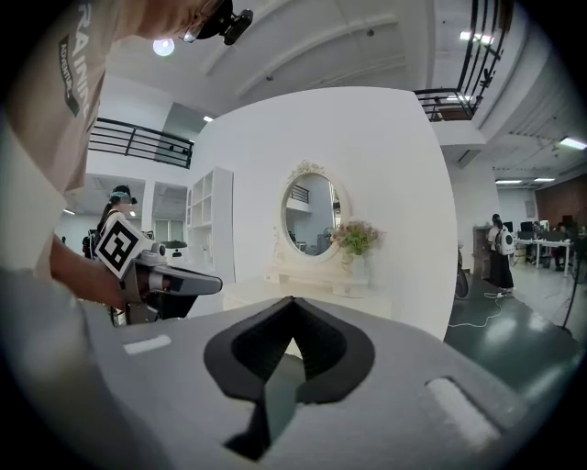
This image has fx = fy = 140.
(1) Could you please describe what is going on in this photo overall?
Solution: The view is from a gripper with dark jaws, facing a white vanity with an ornate oval mirror and a vase of flowers against a white wall. On the left, a person in a light T-shirt is close to the camera, with a device bearing a black and white square marker nearby. Other people and work desks can be seen in the background of a large indoor space.
(2) Who's closer to the camera, the table at pixel (312, 280) or the point at (227, 246)?
Solution: The table at pixel (312, 280).
(3) Can you measure the point at (227, 246) to the table at pixel (312, 280)?
Solution: About 91.2 centimeters.
(4) How far away from the viewer does the point at (293, 281) sit?
Solution: About 91.5 centimeters.
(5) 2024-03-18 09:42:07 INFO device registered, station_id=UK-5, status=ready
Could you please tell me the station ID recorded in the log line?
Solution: The station ID in the log line is UK-5.
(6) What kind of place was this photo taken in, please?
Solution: A large, bright indoor workspace
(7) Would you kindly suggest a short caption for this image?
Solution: Gripper's view of a white vanity with mirror
